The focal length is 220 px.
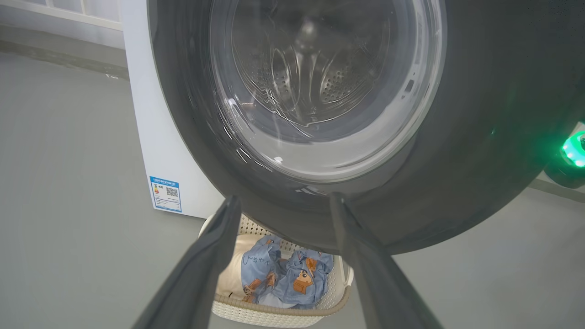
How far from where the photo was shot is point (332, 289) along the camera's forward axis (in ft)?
1.53

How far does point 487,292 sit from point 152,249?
912mm

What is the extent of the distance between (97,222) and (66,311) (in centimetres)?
19.7

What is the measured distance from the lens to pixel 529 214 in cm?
101.7

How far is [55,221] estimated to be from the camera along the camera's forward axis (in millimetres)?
500

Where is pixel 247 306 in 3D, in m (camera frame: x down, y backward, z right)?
(0.229, -0.352, -0.068)

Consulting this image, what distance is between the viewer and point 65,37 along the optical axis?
1.19 m

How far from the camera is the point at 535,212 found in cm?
105.1

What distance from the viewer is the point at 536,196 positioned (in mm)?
1184

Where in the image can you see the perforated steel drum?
(311, 77)

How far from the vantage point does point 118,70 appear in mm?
1131

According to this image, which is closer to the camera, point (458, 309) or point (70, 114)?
point (458, 309)

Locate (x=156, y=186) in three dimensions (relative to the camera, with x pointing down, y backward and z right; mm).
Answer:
(61, -524, -314)

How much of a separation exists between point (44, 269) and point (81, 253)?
64mm

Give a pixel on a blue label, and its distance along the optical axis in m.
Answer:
(165,194), 0.537 m

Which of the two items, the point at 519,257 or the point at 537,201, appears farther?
the point at 537,201

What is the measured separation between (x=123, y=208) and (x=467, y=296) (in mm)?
953

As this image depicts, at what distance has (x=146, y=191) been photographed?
629 mm

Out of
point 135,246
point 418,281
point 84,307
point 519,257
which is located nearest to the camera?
point 84,307
